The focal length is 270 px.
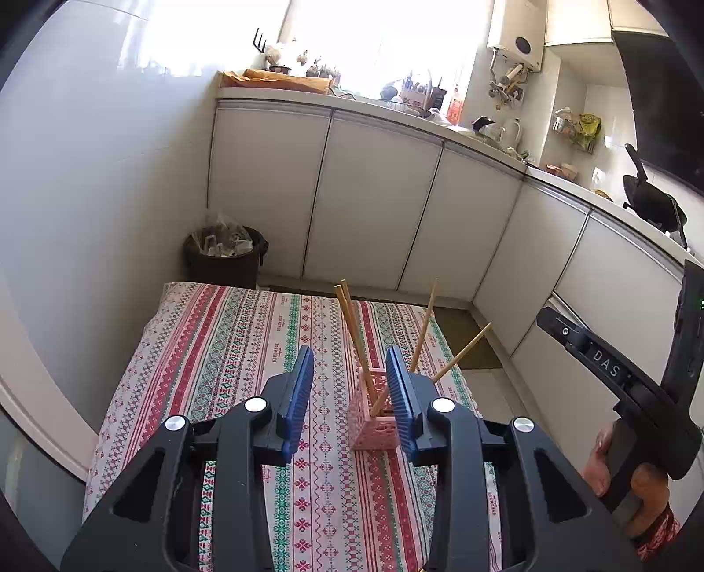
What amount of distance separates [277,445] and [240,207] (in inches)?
37.77

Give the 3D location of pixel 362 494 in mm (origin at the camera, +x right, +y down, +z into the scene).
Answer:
(12, 258, 268)

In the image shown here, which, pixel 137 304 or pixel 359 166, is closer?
pixel 137 304

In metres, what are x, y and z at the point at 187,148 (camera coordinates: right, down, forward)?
(-0.469, -0.395, 0.591)

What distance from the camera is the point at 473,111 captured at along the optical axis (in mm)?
1192

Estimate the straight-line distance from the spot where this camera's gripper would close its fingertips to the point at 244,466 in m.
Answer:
0.084

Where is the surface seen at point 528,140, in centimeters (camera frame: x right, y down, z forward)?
(99.0, -83.4, 112.0)

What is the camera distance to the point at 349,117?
75.4 centimetres

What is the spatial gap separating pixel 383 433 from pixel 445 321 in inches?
38.05

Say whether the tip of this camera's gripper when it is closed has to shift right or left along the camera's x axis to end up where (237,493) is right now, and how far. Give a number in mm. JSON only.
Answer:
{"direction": "left", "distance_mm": 25}

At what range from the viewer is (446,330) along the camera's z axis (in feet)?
3.681

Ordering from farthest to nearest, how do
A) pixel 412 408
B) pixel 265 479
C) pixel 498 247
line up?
pixel 498 247 > pixel 265 479 > pixel 412 408

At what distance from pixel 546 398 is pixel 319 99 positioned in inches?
48.47

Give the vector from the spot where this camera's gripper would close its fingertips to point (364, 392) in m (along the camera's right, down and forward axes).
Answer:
(0.015, 0.085, 0.167)

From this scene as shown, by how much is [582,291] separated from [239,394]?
928 millimetres

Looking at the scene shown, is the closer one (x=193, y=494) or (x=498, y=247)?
(x=193, y=494)

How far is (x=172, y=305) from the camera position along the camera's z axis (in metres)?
0.440

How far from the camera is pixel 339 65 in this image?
1.097 metres

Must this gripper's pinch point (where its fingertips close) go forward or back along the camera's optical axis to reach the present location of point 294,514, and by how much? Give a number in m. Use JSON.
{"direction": "forward", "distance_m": 0.097}

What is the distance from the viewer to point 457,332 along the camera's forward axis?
1.123 meters

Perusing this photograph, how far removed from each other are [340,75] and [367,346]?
1.381 m

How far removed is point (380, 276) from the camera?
1105mm

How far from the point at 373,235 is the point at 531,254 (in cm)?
61.9

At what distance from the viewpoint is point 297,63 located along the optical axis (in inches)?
40.37

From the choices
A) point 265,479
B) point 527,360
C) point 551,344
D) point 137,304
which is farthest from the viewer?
point 527,360

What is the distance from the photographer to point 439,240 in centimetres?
103.7

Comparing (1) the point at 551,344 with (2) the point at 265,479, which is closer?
(2) the point at 265,479
